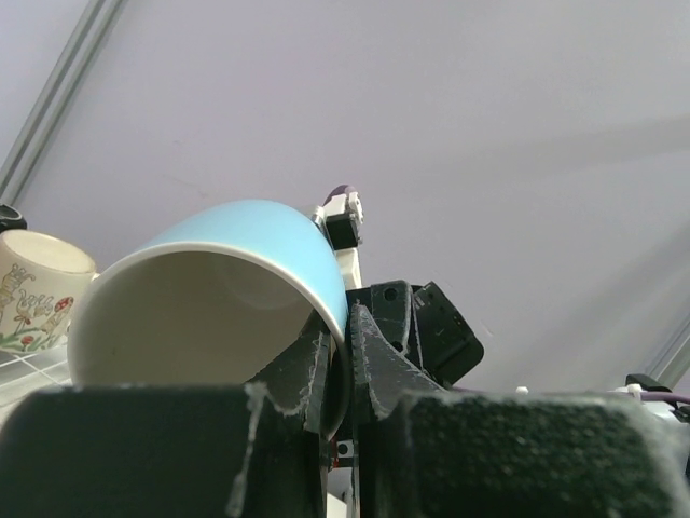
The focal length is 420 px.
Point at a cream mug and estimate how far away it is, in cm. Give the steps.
Location: (46, 274)
Edge pixels: (48, 235), (48, 348)
Apparent span = 348 - 235 = 113 px
True span ≈ 13.5 cm
Depth = focal length * true span / apparent span = 420 * 13.5 / 113 = 50.2 cm
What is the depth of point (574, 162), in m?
0.604
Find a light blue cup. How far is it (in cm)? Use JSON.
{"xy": [209, 301], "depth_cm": 17.3}
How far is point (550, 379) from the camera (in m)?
0.644
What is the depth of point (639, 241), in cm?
61.2
